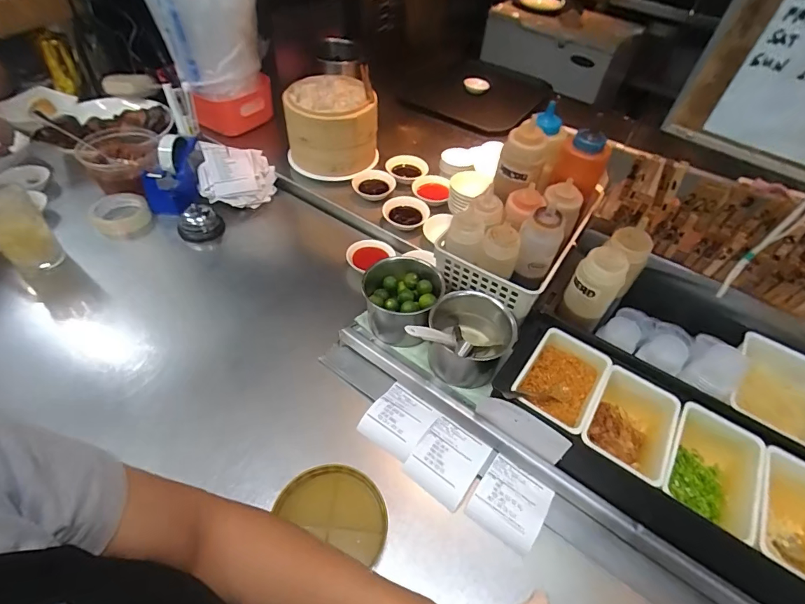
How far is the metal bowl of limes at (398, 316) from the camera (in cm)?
63.6
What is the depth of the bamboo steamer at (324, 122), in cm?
84.7
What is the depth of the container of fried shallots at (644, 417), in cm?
50.6
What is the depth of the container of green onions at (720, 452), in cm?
48.2
